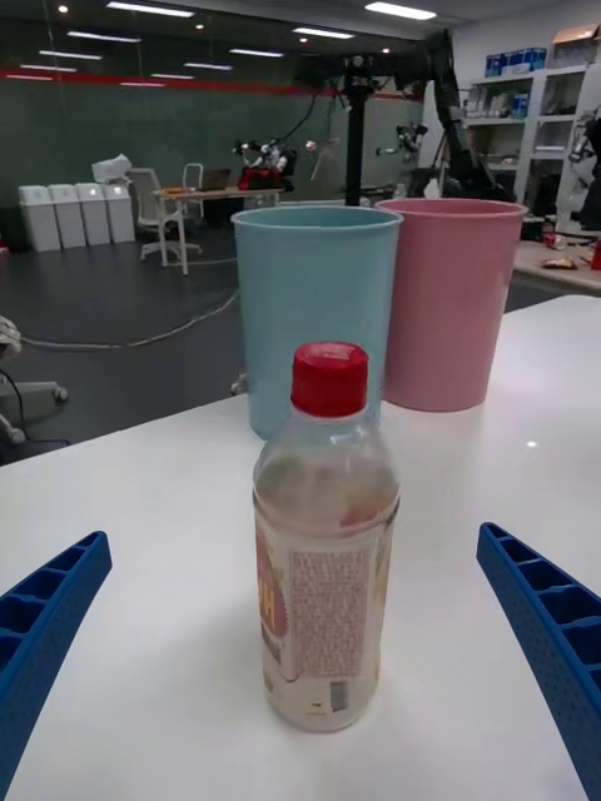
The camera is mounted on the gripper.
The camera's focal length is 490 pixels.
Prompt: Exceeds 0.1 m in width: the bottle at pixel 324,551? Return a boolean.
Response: False

